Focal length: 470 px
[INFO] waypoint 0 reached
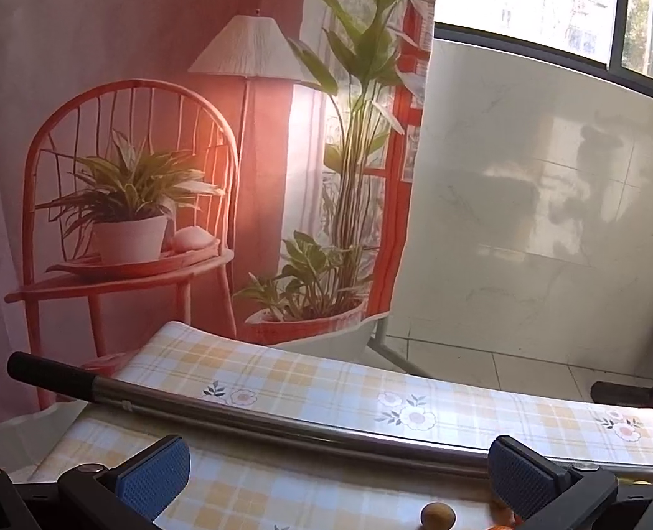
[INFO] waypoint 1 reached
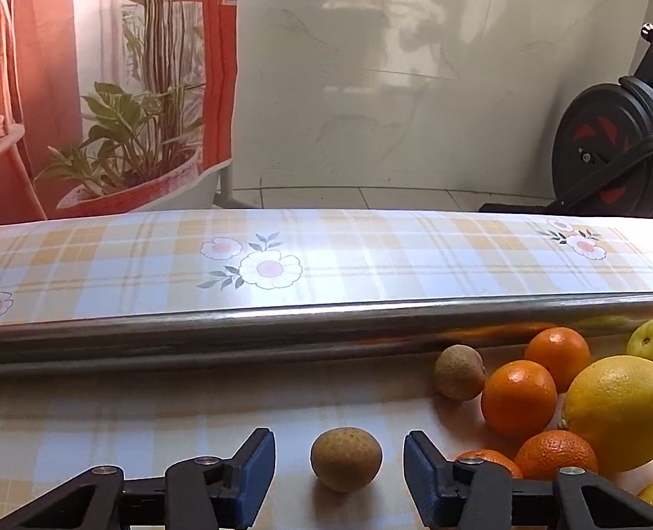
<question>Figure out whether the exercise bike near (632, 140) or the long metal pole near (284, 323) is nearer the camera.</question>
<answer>The long metal pole.</answer>
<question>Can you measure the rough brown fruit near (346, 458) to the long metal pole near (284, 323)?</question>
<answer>7.2 cm.</answer>
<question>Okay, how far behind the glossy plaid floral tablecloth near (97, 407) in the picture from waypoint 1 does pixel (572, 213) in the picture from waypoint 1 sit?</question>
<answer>103.4 cm.</answer>
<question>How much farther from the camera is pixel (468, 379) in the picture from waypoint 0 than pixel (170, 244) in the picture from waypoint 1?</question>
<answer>107.9 cm.</answer>
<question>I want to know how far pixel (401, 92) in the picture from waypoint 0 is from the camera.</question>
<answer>105.6 cm.</answer>
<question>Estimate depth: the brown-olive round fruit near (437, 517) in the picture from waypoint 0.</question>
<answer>31.1 cm.</answer>
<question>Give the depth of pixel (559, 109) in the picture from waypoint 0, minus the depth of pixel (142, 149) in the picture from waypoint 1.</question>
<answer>38.0 cm.</answer>
